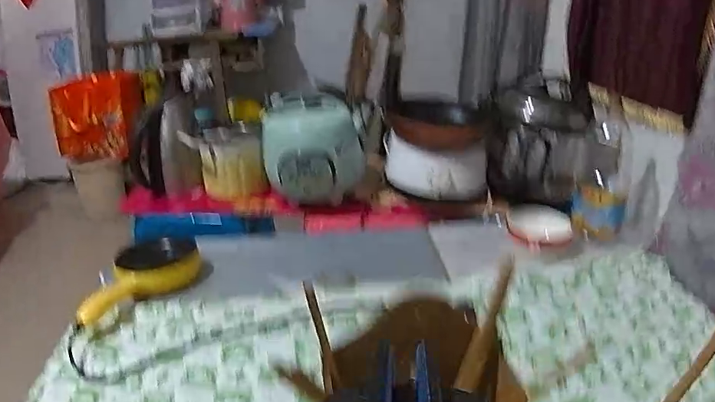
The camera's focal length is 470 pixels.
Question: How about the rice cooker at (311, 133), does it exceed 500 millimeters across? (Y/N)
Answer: N

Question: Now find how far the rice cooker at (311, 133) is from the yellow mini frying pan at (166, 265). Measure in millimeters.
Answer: approximately 385 millimeters

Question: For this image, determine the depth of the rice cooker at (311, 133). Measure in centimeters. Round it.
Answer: approximately 90 centimeters

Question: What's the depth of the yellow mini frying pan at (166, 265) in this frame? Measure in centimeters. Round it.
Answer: approximately 67 centimeters

